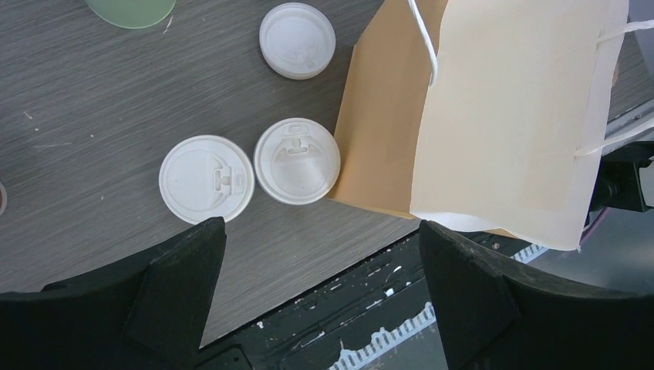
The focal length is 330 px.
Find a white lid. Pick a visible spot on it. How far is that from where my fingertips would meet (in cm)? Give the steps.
Where the fingertips would meet: at (321, 227), depth ~ 14.9 cm
White lid: at (205, 173), depth ~ 31.9 cm
Forward = object depth - fingertip depth = 31.9 - 14.9 = 17.0 cm
Right of the fingertips ~ -11.4 cm
Down from the fingertips ~ -3.1 cm
Straight-line distance = sqrt(forward**2 + right**2 + down**2) = sqrt(17.0**2 + (-11.4)**2 + (-3.1)**2) = 20.7 cm
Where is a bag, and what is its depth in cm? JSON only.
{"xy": [496, 180], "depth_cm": 21.1}
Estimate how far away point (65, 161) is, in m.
0.38
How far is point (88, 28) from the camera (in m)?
0.38
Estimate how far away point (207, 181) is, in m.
0.32
